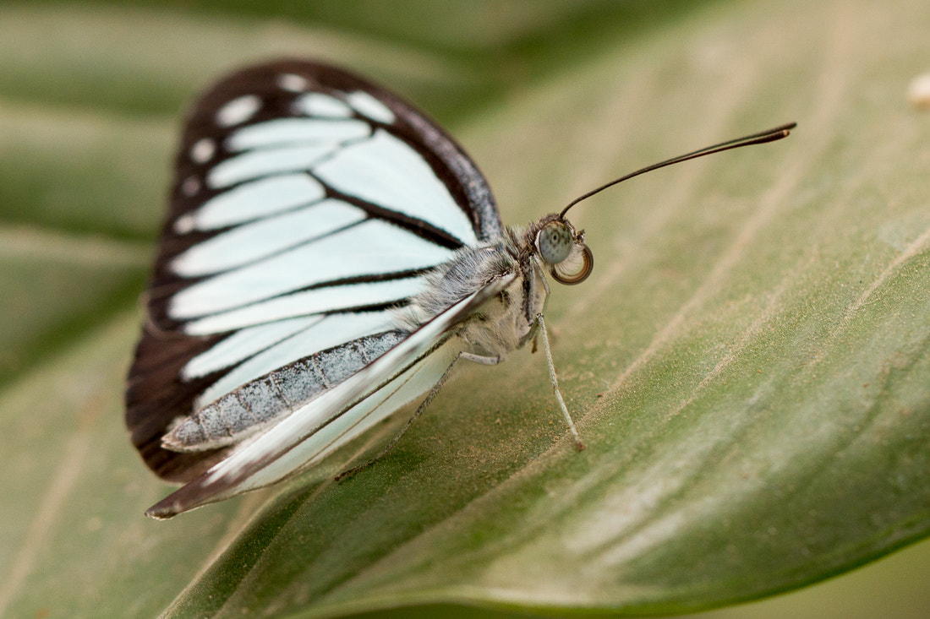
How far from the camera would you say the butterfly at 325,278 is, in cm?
5.4 centimeters.
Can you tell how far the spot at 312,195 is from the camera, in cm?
5.7 centimeters.
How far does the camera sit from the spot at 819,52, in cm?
6.8 centimeters.
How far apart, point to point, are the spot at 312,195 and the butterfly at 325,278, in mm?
6 millimeters.
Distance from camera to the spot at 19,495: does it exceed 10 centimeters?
No.
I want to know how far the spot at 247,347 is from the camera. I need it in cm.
5.3 centimeters.
